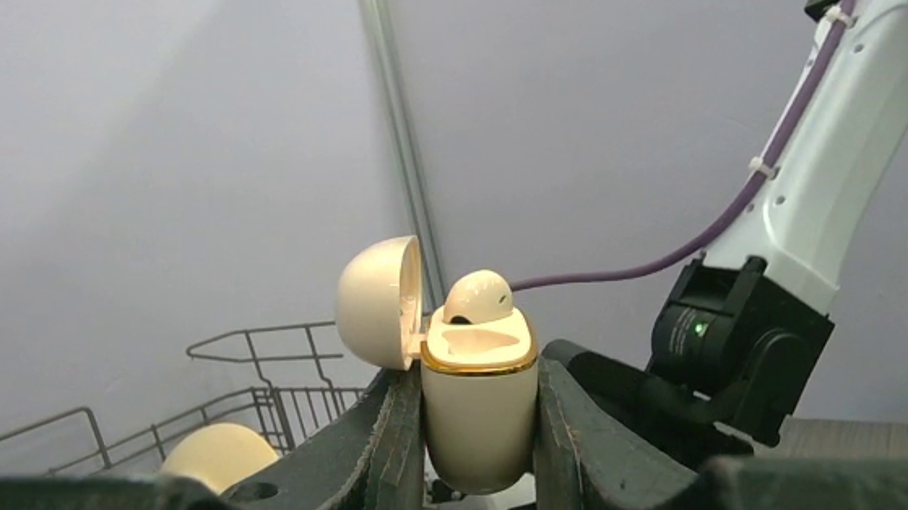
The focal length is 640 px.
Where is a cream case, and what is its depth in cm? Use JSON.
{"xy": [478, 345], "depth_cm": 11.7}
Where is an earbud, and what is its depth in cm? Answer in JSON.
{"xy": [481, 296], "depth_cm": 12.6}
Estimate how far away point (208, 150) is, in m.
0.79
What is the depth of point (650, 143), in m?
0.82
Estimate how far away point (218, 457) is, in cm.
41.4
